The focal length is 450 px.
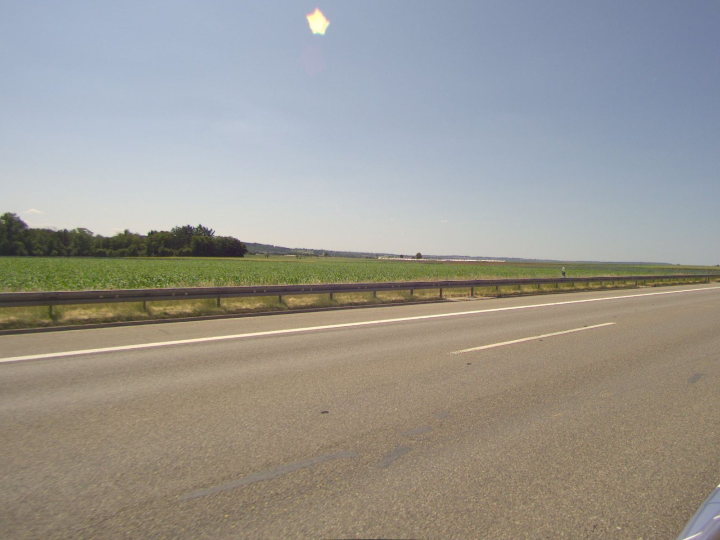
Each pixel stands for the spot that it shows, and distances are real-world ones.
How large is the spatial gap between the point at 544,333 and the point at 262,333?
6.07m

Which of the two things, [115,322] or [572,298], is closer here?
[115,322]

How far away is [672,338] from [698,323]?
11.8ft

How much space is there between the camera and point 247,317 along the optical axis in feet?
40.7

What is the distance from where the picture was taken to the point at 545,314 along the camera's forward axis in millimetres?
13317

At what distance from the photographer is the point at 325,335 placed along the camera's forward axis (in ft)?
30.6

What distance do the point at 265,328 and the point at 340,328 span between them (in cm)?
170

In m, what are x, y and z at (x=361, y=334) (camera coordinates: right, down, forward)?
(0.05, 1.30, 9.36)

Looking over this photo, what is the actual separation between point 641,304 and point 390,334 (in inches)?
488

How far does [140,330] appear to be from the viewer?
10.0m

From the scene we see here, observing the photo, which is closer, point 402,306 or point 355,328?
point 355,328

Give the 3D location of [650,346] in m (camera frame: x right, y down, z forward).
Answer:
(5.40, 1.36, 8.16)

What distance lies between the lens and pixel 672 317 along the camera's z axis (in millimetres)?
12783

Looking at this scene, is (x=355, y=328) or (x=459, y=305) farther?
(x=459, y=305)

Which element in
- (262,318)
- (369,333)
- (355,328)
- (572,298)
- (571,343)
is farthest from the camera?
(572,298)

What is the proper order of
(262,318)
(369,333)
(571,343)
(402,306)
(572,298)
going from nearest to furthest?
(571,343) < (369,333) < (262,318) < (402,306) < (572,298)

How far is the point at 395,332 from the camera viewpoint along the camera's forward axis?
973 centimetres

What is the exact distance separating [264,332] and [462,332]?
170 inches

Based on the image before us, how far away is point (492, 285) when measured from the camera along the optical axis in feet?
71.8

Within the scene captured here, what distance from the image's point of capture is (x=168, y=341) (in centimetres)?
850

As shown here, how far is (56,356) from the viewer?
725 cm

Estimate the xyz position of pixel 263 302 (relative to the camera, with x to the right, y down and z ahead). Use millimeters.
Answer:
(-3007, 958, 14054)

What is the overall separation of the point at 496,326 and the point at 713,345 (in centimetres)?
411
